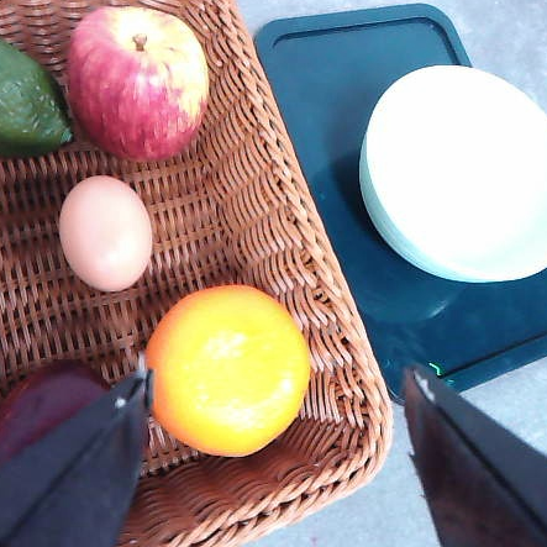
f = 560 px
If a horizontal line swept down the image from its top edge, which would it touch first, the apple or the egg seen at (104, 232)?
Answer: the apple
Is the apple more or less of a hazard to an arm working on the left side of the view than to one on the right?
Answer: more
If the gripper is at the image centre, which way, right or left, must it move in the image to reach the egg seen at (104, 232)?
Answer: left
